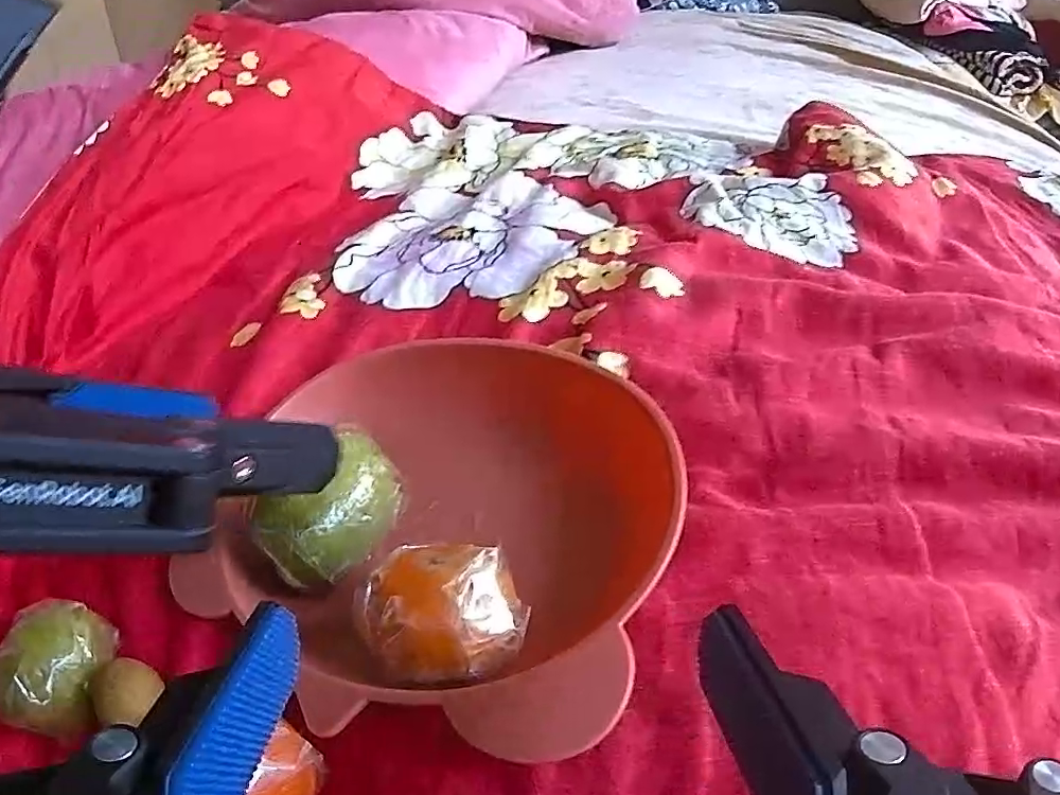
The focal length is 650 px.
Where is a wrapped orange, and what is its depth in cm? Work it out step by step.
Location: (444, 614)
Opposite edges: (356, 619), (523, 610)
Apparent size = √((523 - 356)² + (619 - 610)²) = 167 px
Real size ≈ 4.4 cm
Distance = focal length × real size / apparent size = 650 × 4.4 / 167 = 17.1 cm
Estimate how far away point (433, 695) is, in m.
0.15
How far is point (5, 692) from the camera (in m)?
0.15
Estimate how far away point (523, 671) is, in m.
0.15
